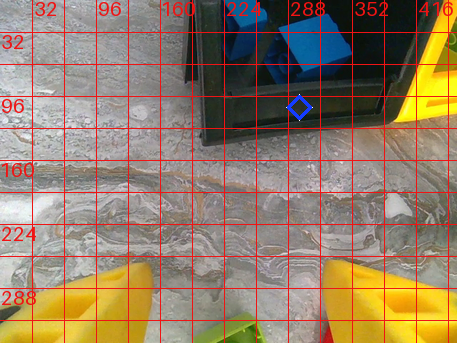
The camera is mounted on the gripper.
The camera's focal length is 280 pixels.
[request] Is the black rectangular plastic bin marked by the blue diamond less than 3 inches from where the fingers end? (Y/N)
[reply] N
